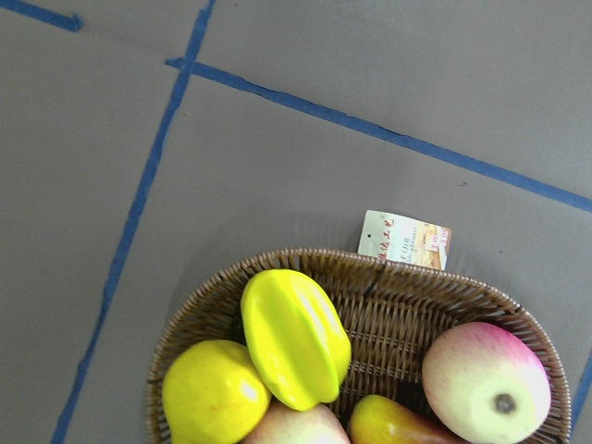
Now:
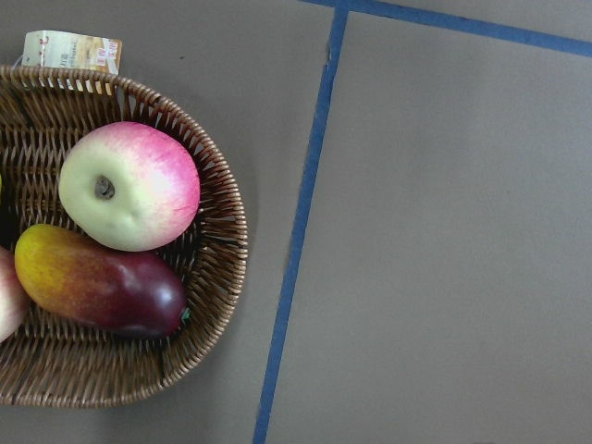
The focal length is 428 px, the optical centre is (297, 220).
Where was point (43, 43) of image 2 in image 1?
[389, 225]
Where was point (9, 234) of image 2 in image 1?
hidden
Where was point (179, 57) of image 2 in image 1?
[500, 252]
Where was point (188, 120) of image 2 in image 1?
[540, 330]
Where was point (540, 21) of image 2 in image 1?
out of view
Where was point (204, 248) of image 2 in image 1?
hidden
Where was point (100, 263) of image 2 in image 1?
out of view
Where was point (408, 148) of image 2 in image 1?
out of view
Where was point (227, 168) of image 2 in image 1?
[564, 375]
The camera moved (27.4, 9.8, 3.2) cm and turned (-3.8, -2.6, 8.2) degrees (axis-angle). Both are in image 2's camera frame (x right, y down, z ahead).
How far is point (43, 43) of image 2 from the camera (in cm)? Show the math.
Same point in image 1: (389, 225)
Lens distortion: small
Corrected for the turn = (389, 225) rotated by (3.8, 2.6, -8.2) degrees = (407, 182)
Disparity in x = 407 − 43 = 364 px
Pixels from centre = 407 − 297 = 110 px
Depth = (focal length × move right − pixels from centre × move ahead) / disparity = (428 × 27.4 − 110 × 3.2) / 364 = (11727.2 − 352) / 364 = 11375.2 / 364 = 31.3 cm
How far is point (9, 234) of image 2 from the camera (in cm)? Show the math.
Same point in image 1: hidden, so can't triangulate
Estimated depth ≈ 32.5 cm
